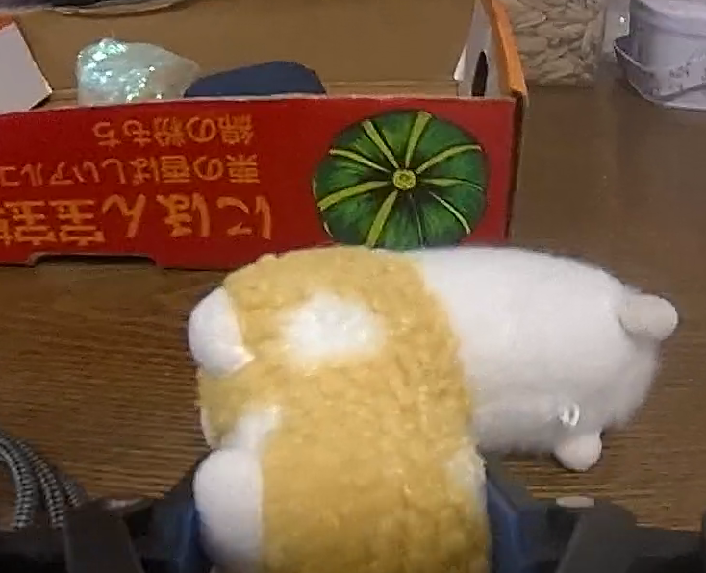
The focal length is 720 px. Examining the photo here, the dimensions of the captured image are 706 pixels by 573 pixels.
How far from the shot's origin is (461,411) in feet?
0.415

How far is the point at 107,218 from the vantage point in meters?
0.258

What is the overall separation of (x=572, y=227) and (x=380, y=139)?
105 millimetres

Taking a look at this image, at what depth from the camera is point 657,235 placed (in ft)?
0.921

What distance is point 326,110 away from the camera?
223 mm

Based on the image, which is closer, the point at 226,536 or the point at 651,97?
the point at 226,536

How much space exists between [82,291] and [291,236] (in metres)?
0.085

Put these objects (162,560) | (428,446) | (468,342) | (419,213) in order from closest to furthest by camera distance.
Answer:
(162,560) < (428,446) < (468,342) < (419,213)

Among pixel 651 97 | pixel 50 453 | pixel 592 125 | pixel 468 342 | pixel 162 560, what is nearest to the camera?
pixel 162 560

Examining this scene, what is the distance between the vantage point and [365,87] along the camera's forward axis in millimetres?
441

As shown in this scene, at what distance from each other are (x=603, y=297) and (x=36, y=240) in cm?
21.6

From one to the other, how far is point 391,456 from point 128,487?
10.1 centimetres

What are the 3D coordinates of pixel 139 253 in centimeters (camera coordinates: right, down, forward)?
(-8.2, -1.3, 26.6)

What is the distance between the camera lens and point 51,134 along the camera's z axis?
9.33 inches

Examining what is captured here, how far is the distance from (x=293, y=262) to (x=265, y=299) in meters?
0.012

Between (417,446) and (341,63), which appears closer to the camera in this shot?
(417,446)

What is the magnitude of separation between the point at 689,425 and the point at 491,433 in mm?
79

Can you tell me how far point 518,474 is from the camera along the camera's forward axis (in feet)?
0.577

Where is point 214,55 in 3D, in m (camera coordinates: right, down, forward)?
(-0.090, -0.151, 0.443)

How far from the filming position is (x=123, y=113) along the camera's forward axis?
0.230 metres

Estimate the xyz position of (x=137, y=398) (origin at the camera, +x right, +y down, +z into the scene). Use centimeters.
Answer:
(-6.6, 3.4, 21.2)

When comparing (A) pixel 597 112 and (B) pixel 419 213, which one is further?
(A) pixel 597 112

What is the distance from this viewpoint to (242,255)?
0.856ft
